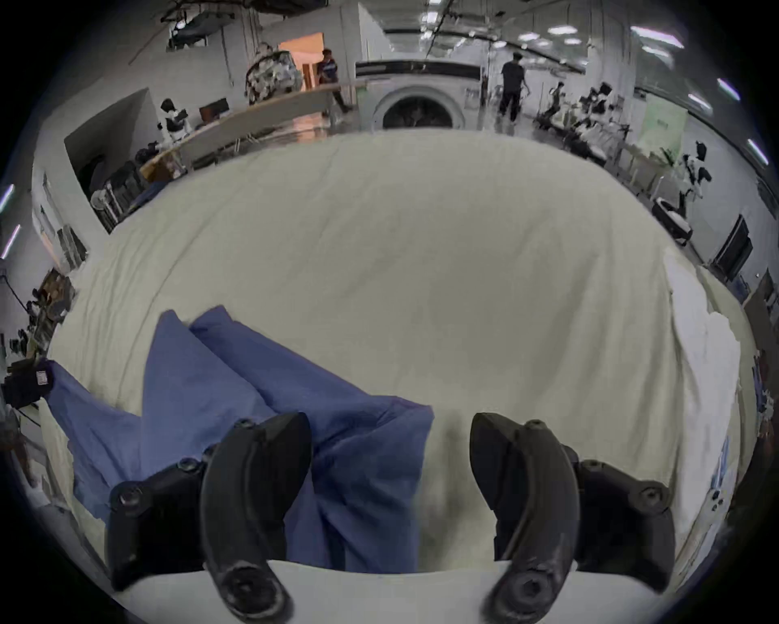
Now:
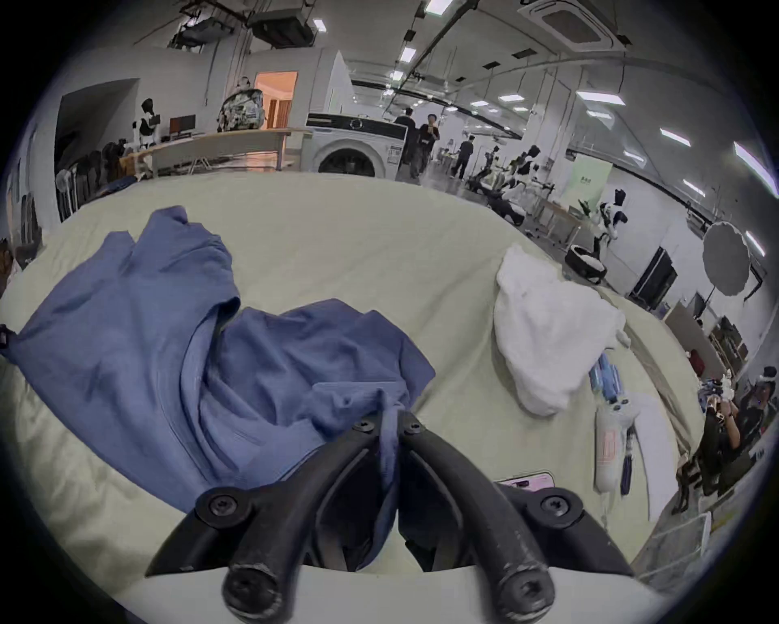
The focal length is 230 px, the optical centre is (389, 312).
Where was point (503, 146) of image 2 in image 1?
[564, 81]
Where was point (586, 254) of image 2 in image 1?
[673, 211]
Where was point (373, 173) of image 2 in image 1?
[449, 122]
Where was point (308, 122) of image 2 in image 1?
[358, 73]
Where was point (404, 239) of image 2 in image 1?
[581, 263]
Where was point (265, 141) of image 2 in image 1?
[311, 103]
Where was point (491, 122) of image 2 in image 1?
[544, 55]
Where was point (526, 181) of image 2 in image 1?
[603, 122]
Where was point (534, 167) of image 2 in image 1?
[610, 107]
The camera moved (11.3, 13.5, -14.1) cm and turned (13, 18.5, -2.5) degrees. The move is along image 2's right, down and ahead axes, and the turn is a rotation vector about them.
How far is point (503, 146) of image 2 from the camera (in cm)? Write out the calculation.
Match in image 1: (564, 81)
Lens distortion: too large to triangulate
Depth ≈ 501.9 cm
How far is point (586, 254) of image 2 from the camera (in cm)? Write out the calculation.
Match in image 1: (673, 211)
Lens distortion: too large to triangulate
Depth ≈ 273.6 cm
